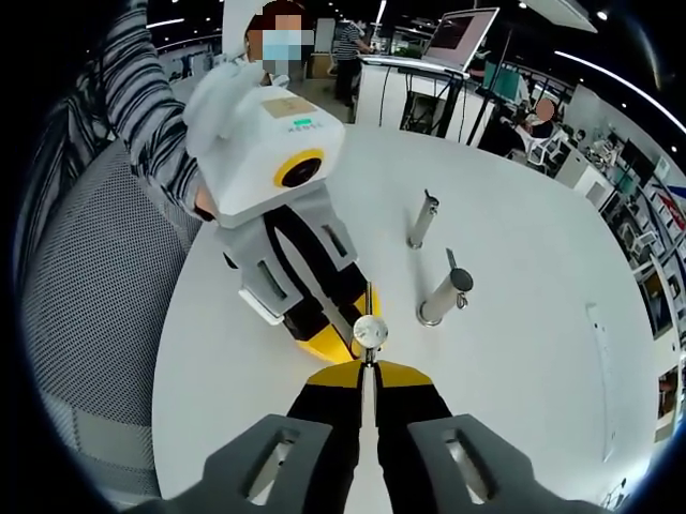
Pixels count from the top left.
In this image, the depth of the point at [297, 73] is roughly 355.2 centimeters.
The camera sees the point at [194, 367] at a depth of 14.2 centimeters.
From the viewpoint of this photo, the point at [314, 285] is 20.4 centimeters away.
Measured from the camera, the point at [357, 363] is 11.0 centimeters away.
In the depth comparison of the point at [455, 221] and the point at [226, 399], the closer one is the point at [226, 399].
